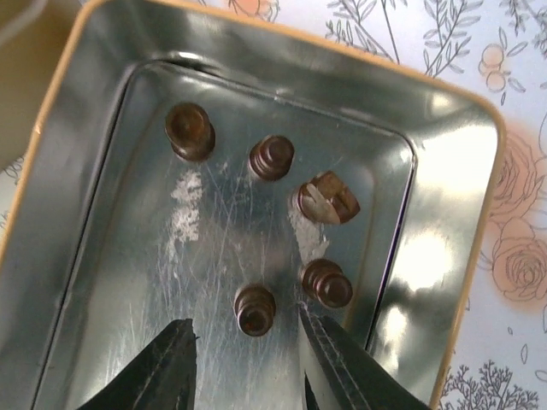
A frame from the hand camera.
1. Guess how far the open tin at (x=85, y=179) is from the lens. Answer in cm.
12.4
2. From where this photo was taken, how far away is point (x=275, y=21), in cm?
14.4
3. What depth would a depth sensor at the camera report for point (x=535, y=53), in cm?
15.7
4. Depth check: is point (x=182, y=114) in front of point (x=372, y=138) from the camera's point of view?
yes
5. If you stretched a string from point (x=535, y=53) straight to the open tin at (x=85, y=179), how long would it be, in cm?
18.4
